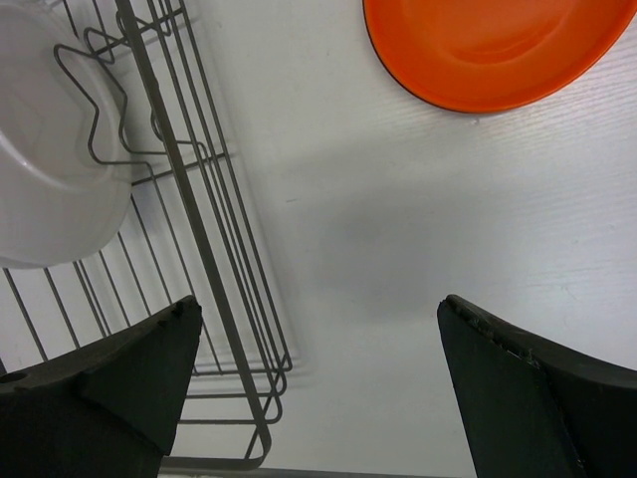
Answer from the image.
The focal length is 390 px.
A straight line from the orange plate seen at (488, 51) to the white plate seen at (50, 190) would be 11.0 inches long.
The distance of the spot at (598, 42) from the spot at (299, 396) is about 13.7 inches.
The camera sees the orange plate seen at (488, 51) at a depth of 9.4 inches.
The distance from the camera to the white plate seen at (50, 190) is 9.2 inches.
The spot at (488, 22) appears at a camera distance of 9.3 inches.
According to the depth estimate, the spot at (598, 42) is 8.2 inches from the camera.
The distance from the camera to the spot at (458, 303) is 5.2 inches.
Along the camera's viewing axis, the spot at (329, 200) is 12.1 inches out.
